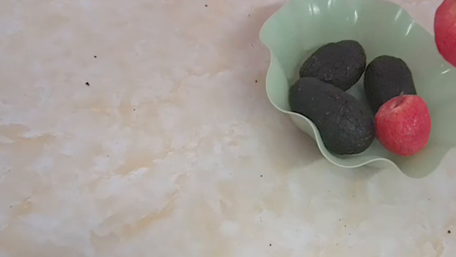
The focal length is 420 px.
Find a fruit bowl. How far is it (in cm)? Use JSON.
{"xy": [321, 17], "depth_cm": 47.1}
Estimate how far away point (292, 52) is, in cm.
44.9
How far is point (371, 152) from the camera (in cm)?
43.3
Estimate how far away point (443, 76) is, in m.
0.464
